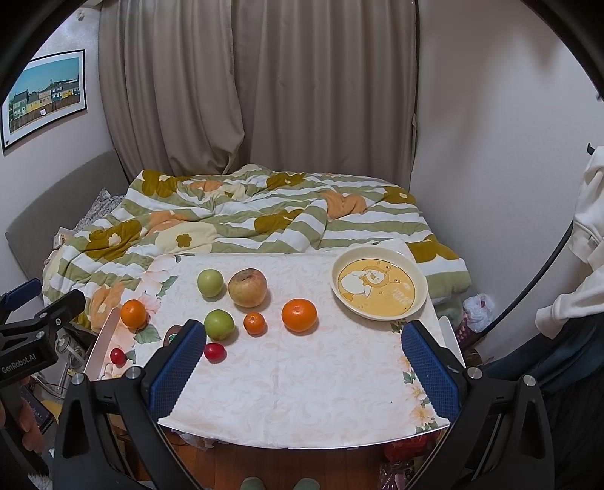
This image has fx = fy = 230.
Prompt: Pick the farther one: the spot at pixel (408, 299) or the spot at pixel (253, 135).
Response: The spot at pixel (253, 135)

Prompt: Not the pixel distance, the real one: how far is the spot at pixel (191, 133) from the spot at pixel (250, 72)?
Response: 21 inches

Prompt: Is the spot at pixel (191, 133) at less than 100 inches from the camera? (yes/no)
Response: Yes

